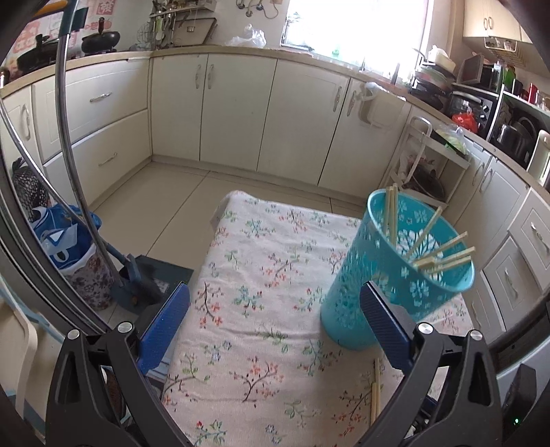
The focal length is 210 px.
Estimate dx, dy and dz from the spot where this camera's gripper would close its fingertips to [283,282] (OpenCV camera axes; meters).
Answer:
(0.013, 0.044, 0.146)

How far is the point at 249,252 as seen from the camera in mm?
304

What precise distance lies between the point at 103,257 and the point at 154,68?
3.722 ft

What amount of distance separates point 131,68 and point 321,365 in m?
1.352

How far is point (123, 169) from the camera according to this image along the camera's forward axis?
97.5 centimetres

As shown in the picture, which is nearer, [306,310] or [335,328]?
[335,328]

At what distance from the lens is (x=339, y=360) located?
203mm

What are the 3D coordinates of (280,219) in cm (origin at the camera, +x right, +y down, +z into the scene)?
(1.2, -0.6, 37.4)

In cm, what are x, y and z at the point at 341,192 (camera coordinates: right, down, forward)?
(41.7, -19.1, 124.1)

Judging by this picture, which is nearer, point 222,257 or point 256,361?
point 256,361

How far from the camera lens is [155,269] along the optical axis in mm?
694

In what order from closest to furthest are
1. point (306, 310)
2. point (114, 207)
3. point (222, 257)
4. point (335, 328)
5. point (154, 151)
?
point (335, 328)
point (306, 310)
point (222, 257)
point (114, 207)
point (154, 151)

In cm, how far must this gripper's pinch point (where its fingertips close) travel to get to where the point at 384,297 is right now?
6.9

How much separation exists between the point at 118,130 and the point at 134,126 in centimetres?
14.9

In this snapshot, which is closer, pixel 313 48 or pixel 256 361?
pixel 256 361

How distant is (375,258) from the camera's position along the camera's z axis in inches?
5.69

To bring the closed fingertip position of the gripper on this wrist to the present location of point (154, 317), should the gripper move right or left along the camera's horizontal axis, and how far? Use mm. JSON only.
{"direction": "left", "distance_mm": 50}

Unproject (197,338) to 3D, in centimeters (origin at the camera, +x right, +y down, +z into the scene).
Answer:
(-8.2, 12.4, 19.4)

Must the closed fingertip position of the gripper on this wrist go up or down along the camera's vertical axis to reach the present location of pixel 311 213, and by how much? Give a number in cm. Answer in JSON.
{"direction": "up", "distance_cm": 5.5}

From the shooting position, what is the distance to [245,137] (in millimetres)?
1103

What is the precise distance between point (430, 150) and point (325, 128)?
2.049 ft

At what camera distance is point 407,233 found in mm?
219

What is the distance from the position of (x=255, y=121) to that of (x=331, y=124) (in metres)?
0.402

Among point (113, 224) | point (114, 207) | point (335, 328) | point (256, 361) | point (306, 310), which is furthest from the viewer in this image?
point (114, 207)

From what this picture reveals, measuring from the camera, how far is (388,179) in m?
1.060

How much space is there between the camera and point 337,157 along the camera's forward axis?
43.50 inches

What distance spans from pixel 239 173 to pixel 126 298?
95.5 centimetres
